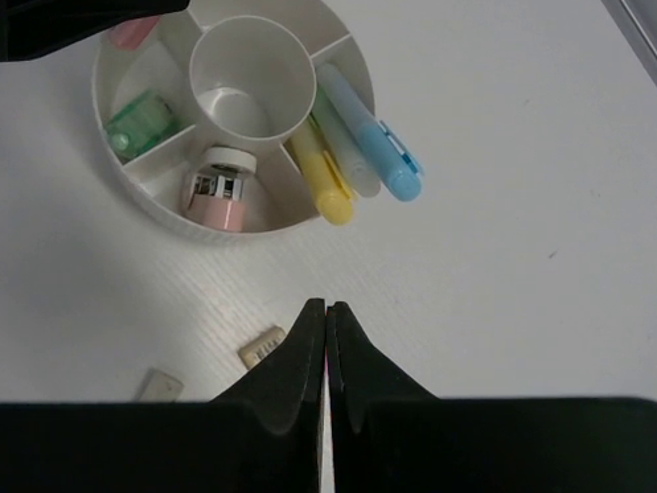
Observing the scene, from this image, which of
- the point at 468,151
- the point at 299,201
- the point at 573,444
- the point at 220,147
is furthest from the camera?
the point at 468,151

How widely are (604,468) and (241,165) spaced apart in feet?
0.796

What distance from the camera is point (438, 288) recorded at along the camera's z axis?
0.403 m

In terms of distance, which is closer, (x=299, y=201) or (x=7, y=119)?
(x=299, y=201)

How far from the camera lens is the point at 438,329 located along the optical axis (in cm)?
40.0

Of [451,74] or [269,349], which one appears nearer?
[269,349]

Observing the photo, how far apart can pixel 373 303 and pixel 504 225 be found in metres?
0.134

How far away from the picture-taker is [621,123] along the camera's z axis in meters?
0.479

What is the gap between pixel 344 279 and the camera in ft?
1.243

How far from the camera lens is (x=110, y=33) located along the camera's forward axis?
0.800ft

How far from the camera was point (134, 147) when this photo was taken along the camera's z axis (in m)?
0.264

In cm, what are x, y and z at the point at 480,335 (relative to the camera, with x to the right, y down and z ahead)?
(12.0, 7.0, 41.1)

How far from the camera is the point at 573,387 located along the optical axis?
17.16 inches

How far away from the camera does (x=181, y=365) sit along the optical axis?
1.107ft

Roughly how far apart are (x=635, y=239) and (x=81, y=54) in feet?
1.569

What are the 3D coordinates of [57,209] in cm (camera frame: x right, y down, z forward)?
(-16.8, -2.3, 32.2)

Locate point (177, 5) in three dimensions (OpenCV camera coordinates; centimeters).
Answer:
(-6.2, -10.0, 21.3)

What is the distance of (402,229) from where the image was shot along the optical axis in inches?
15.63

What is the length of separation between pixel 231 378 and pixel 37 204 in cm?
16.4

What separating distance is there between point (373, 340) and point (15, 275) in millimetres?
237

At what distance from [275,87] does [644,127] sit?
0.391 metres

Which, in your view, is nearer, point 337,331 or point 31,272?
point 337,331

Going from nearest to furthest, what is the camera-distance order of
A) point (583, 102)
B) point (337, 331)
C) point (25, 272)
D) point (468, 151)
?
point (337, 331)
point (25, 272)
point (468, 151)
point (583, 102)
